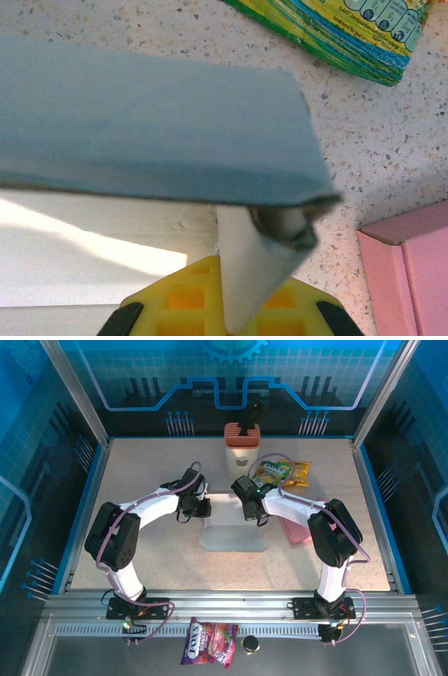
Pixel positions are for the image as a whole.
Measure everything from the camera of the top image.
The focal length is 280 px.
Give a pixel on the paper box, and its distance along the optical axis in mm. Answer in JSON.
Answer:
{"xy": [141, 132], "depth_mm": 96}

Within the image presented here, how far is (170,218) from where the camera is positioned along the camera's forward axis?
5.02 inches

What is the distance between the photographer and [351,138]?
0.149m

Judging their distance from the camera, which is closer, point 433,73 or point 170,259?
point 170,259

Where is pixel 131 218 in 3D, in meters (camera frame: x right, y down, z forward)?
(-0.043, 0.022, 0.125)

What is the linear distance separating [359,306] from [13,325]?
17.7 cm

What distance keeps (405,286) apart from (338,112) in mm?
91

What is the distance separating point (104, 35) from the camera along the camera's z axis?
4.97 inches

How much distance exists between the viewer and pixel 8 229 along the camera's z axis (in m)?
0.117

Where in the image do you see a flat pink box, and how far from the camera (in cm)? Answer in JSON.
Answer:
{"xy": [413, 258], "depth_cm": 12.5}

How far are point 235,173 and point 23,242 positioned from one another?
0.100m

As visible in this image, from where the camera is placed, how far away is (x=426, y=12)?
4.67 inches

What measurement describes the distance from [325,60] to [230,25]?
0.050 m

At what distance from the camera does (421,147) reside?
157 millimetres

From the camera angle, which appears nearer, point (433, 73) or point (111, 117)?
point (111, 117)

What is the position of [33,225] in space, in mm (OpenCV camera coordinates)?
(-84, 24, 119)

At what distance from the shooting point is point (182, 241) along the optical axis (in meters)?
0.130

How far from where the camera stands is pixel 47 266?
0.399 feet

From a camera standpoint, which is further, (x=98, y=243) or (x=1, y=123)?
(x=98, y=243)
